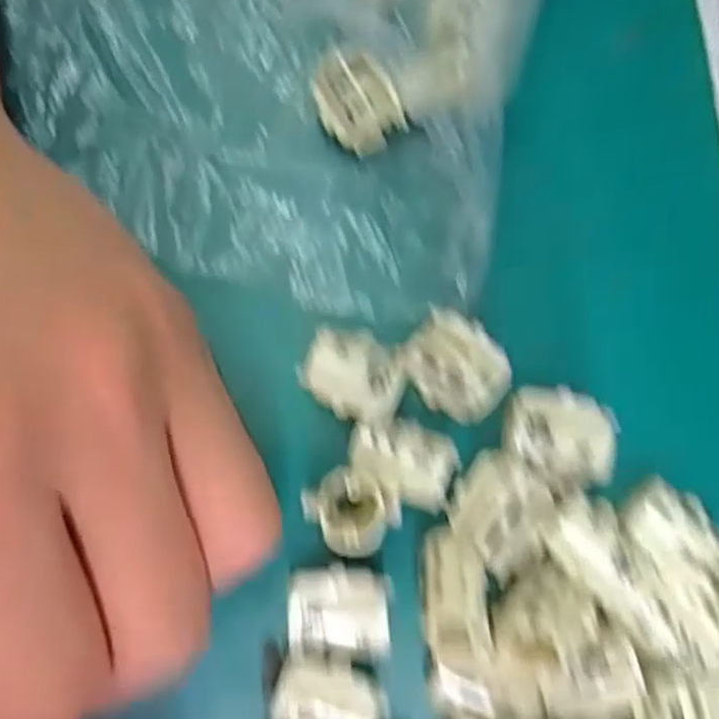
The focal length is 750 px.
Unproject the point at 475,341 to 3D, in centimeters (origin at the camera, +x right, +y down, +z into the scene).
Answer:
(2.6, -0.4, 17.3)

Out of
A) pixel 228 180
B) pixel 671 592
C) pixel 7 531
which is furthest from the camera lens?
pixel 228 180

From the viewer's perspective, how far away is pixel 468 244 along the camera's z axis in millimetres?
174

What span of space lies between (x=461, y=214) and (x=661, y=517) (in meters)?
0.080

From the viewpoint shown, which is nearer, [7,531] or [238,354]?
[7,531]

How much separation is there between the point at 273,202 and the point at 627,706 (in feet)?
0.452

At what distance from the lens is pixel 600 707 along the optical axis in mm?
162

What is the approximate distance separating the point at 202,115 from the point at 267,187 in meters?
0.026

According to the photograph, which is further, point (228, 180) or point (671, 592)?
point (228, 180)

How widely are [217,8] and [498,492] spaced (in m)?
0.143

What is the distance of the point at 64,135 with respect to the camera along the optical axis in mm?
191

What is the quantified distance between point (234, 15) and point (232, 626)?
0.156 m

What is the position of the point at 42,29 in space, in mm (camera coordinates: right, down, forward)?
(-86, -90, 194)

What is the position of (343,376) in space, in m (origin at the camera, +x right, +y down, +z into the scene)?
(-0.004, 0.003, 0.170)

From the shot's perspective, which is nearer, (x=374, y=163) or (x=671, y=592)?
(x=671, y=592)

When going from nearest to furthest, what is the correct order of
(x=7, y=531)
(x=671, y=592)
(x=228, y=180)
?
(x=7, y=531), (x=671, y=592), (x=228, y=180)

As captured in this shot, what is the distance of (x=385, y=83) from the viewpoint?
0.181 m

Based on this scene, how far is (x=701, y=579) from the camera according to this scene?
0.167 metres

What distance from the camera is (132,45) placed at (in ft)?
0.623

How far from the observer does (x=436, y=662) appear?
161mm

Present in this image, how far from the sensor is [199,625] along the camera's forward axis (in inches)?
5.71

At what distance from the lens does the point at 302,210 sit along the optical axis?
189 millimetres

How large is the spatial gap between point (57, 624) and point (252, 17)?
153mm
